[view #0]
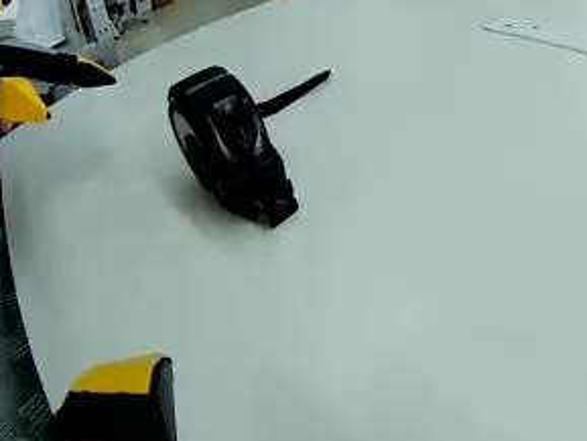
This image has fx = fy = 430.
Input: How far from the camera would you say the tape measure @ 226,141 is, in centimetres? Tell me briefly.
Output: Close to 25.8 cm.
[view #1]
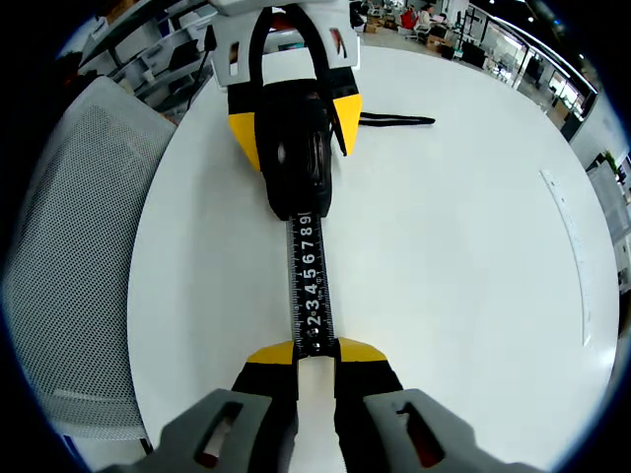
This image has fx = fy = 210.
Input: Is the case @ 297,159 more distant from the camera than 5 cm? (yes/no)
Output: yes
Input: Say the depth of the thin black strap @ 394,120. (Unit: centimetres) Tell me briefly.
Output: Approximately 19.0 cm.
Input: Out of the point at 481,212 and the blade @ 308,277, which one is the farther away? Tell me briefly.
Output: The point at 481,212 is farther.
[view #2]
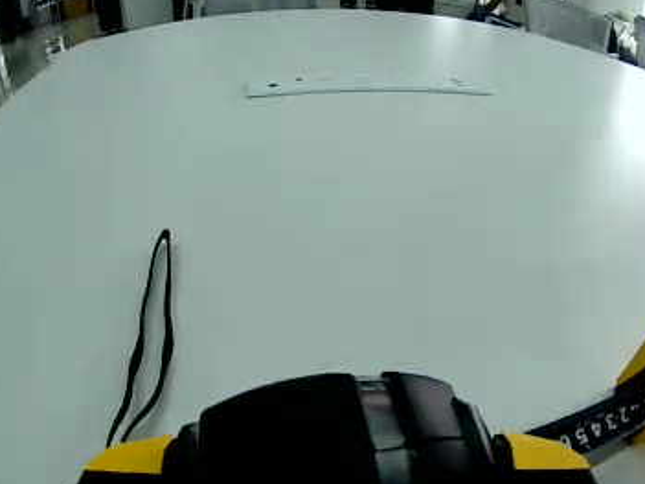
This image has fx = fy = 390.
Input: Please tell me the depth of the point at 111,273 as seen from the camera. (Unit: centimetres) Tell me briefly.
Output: The point at 111,273 sits about 20.3 cm away.
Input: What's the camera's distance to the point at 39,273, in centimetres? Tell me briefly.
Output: 20.2 cm or so.
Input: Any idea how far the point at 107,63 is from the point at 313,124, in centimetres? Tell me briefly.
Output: Close to 47.5 cm.
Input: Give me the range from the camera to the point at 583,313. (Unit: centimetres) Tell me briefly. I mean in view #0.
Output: The camera is 17.4 cm from the point at 583,313.
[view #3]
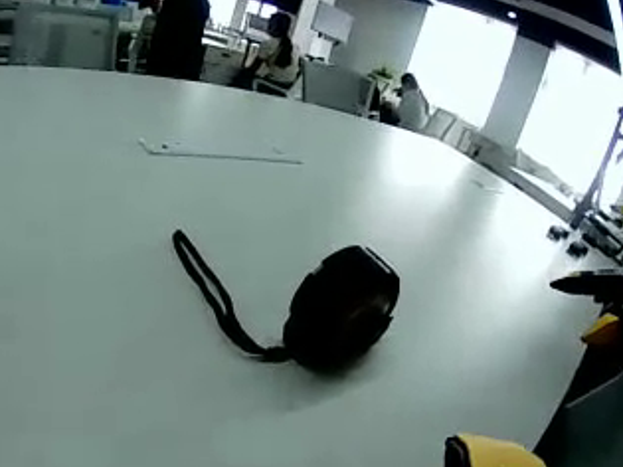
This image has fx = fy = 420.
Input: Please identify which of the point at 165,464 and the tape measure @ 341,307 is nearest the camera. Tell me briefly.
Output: Going with the point at 165,464.
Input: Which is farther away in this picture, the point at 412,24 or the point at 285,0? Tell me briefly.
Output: The point at 412,24 is the farther one.
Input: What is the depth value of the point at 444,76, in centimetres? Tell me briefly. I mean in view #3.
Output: Close to 576.2 cm.
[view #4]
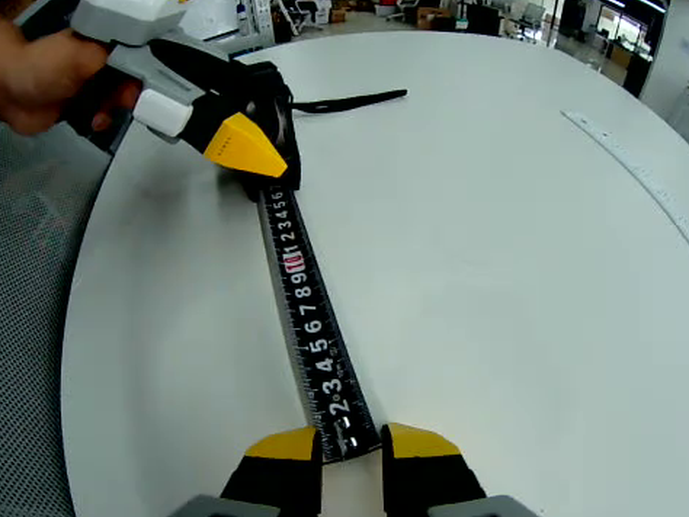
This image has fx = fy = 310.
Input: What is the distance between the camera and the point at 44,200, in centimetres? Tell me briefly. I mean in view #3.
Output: Around 35.2 cm.
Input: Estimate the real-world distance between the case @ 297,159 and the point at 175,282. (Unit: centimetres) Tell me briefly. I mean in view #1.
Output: Around 13.8 cm.
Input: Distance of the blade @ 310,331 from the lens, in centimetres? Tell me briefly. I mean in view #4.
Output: About 13.5 cm from the camera.
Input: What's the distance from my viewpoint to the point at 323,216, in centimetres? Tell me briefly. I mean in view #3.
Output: That's 57.1 cm.
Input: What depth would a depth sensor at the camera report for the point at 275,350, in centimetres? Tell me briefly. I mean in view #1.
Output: That's 9.1 cm.
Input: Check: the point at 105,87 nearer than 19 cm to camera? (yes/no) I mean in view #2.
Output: no
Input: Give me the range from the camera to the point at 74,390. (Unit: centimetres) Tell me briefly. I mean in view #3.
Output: Maybe 20.0 cm.
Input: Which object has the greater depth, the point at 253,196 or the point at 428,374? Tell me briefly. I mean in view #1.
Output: The point at 253,196 is further.
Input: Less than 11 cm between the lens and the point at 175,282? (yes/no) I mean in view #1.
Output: no
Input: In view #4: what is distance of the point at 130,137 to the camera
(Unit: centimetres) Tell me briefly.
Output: Around 32.9 cm.
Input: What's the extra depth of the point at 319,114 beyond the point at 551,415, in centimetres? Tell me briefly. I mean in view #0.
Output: It's 22.4 cm farther away.
